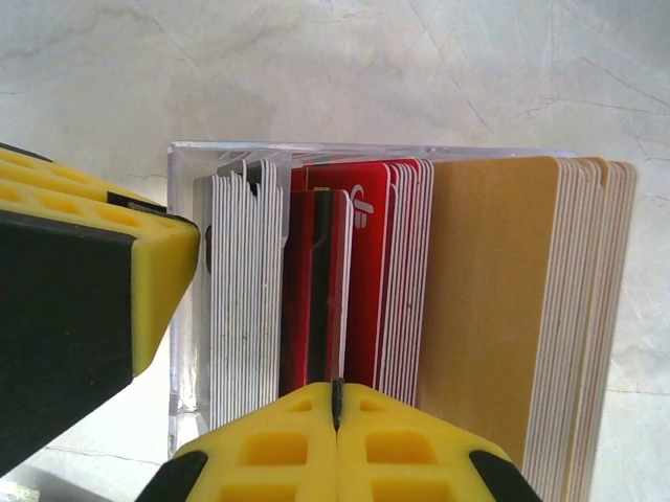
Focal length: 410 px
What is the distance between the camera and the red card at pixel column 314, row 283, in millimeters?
100 mm
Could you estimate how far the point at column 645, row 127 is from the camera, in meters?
0.146 m
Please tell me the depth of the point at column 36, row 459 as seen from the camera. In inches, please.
7.0 in
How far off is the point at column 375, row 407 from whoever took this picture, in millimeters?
78 mm
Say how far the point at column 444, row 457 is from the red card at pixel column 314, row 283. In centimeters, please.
5.0 cm
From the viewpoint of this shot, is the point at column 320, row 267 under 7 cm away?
no
